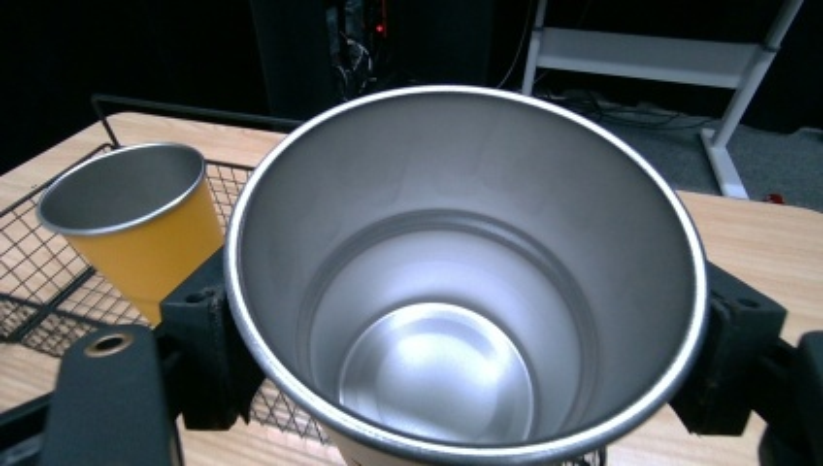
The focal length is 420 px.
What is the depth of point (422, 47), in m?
1.804
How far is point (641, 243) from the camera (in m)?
0.081
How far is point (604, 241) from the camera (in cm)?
8.9
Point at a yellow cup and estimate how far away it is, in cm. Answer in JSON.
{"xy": [127, 206], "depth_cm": 26.7}
